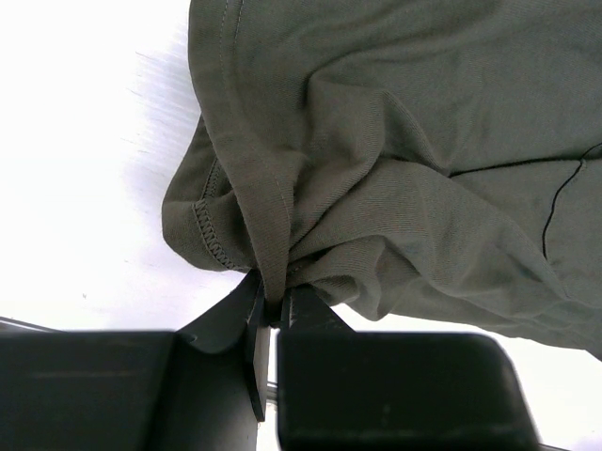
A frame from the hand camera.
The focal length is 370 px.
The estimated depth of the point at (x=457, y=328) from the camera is 10.8in.
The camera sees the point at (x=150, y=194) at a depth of 8.4in.
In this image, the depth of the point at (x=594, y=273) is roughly 8.4in.
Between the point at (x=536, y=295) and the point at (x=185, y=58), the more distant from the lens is the point at (x=536, y=295).
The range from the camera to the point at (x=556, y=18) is 6.1in.
